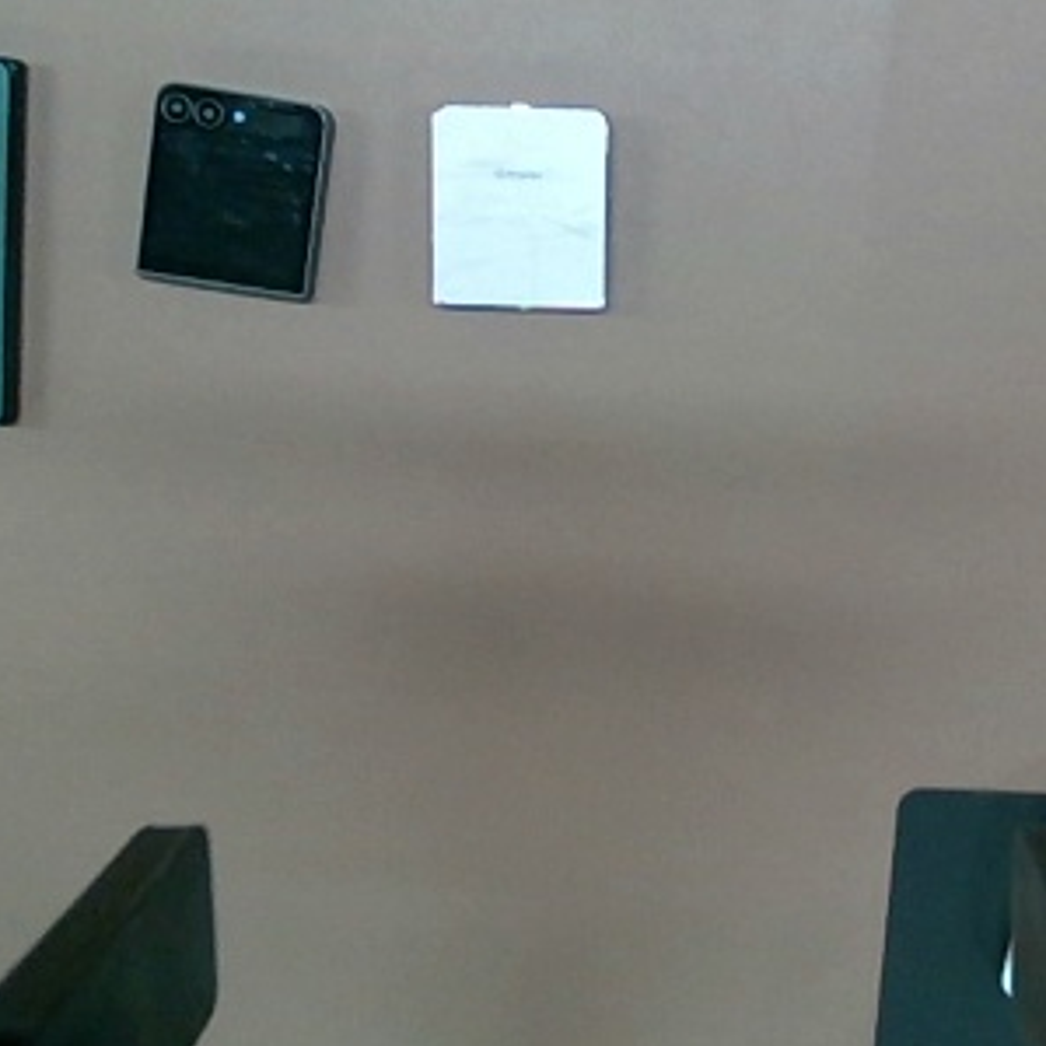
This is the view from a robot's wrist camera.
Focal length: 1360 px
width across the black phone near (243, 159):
0.073 meters
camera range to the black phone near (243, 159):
0.566 meters
